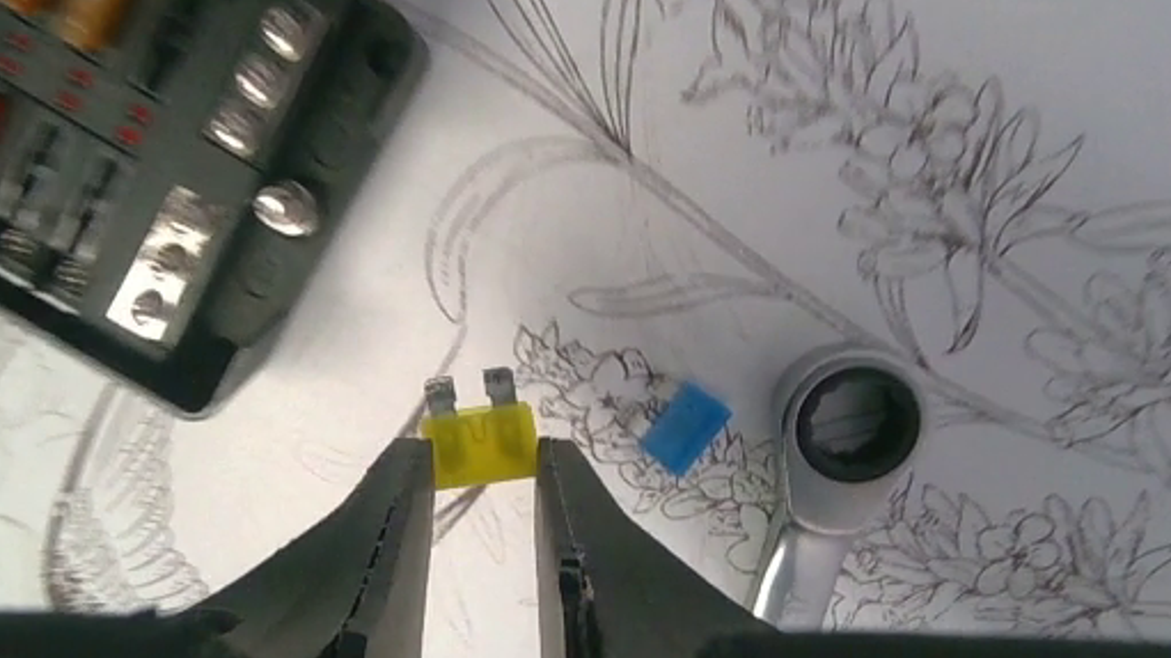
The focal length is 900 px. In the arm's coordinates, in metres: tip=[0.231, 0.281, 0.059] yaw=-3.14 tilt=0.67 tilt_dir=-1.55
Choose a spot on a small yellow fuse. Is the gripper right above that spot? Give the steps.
Small yellow fuse: pixel (484, 448)
Spot straight below the gripper: (458, 460)
Gap right in the image ≈ 0.004 m
Gap up in the image ≈ 0.003 m
Image right, in the arm's axes = (cos(yaw), sin(yaw)) = (cos(-3.14), sin(-3.14)) = (-1.000, -0.002)
Image up, in the arm's axes = (-sin(yaw), cos(yaw)) = (0.002, -1.000)
Move = gap right × image right + gap up × image up = 0.004 × (-1.000, -0.002) + 0.003 × (0.002, -1.000) = (-0.004, -0.003) m
Goal = tip + move = (0.231, 0.281) + (-0.004, -0.003) = (0.227, 0.278) m
Distance to move = √((-0.004)² + (-0.003)²) = 0.005 m
Lined up (within 0.02 m)? 0.005 < 0.02, so yes
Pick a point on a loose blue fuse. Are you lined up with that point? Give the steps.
Loose blue fuse: pixel (684, 425)
Spot straight below the gripper: (458, 460)
Gap right in the image ≈ 0.047 m
Gap up in the image ≈ -0.008 m (measured parallel to the ground, though from here the point appears above the landing spot)
Image right, in the arm's axes = (cos(yaw), sin(yaw)) = (cos(-3.14), sin(-3.14)) = (-1.000, -0.002)
Image up, in the arm's axes = (-sin(yaw), cos(yaw)) = (0.002, -1.000)
Move = gap right × image right + gap up × image up = 0.047 × (-1.000, -0.002) + (-0.008) × (0.002, -1.000) = (-0.047, 0.008) m
Goal = tip + move = (0.231, 0.281) + (-0.047, 0.008) = (0.184, 0.289) m
Distance to move = √((-0.047)² + 0.008²) = 0.048 m
Lined up (within 0.02 m)? 0.048 ≥ 0.02, so no
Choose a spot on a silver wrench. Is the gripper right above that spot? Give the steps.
Silver wrench: pixel (849, 420)
Spot straight below the gripper: (458, 460)
Gap right in the image ≈ 0.084 m
Gap up in the image ≈ -0.007 m (measured parallel to the ground, though from here the point appears above the landing spot)
Image right, in the arm's axes = (cos(yaw), sin(yaw)) = (cos(-3.14), sin(-3.14)) = (-1.000, -0.002)
Image up, in the arm's axes = (-sin(yaw), cos(yaw)) = (0.002, -1.000)
Move = gap right × image right + gap up × image up = 0.084 × (-1.000, -0.002) + (-0.007) × (0.002, -1.000) = (-0.084, 0.007) m
Goal = tip + move = (0.231, 0.281) + (-0.084, 0.007) = (0.147, 0.288) m
Distance to move = √((-0.084)² + 0.007²) = 0.084 m
Lined up (within 0.02 m)? 0.084 ≥ 0.02, so no
